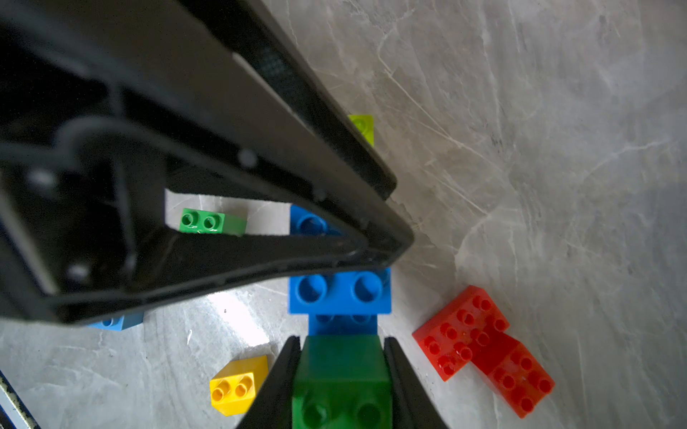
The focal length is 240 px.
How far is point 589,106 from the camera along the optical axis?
0.721ft

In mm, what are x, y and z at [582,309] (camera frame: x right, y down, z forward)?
(197, 73, 198)

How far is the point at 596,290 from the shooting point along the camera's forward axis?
0.655 feet

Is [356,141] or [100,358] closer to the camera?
[356,141]

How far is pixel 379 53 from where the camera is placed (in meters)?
0.230

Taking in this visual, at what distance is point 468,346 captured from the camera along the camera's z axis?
0.179m

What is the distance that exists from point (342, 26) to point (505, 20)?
15.7 cm

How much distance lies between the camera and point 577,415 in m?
0.188

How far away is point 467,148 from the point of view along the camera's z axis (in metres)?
0.217

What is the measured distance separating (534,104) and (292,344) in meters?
0.273

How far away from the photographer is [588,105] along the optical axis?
22.0cm

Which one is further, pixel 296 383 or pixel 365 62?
pixel 365 62

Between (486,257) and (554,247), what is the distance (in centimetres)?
5.8

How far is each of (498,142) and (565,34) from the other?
124mm

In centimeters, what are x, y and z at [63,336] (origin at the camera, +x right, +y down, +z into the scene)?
(-23.4, 9.7, 20.3)

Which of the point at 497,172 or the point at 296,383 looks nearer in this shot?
the point at 296,383

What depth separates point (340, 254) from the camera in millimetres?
65

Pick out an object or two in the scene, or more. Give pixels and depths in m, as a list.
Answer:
- yellow brick (238, 383): 0.167 m
- dark green brick (342, 374): 0.077 m
